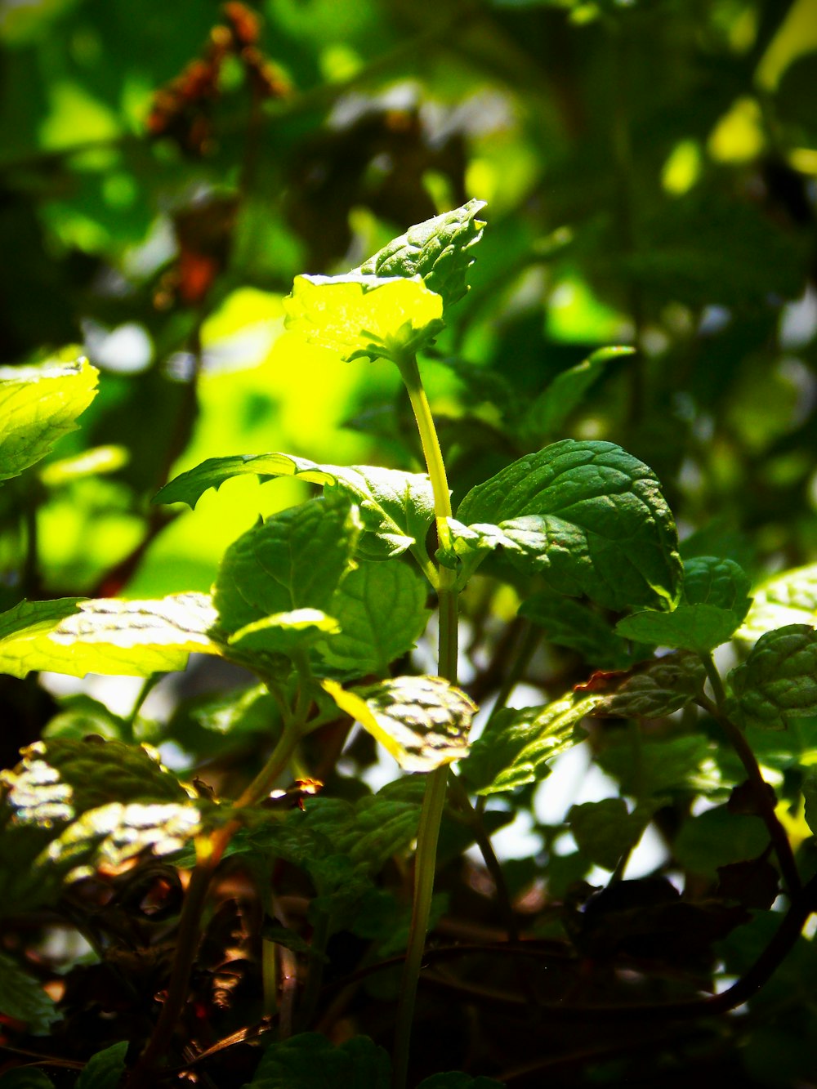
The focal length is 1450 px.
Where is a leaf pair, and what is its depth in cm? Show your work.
Location: (389, 292)
Endpoints: (309, 340), (483, 225)
Size in pixels = sqrt((483 - 309)^2 + (340 - 225)^2) = 209 px
Real size ≈ 2.8 cm
Distance from the camera = focal length * real size / size in pixels = 1450 * 2.8 / 209 = 19.4 cm
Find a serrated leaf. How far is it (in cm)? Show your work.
Location: (359, 483)
Endpoints: (171, 480), (433, 513)
Size in pixels = sqrt((433 - 171)^2 + (513 - 480)^2) = 264 px
Real size ≈ 3.6 cm
Distance from the camera = focal length * real size / size in pixels = 1450 * 3.6 / 264 = 19.8 cm
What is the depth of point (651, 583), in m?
0.18
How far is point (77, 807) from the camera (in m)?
0.17
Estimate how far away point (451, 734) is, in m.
0.17
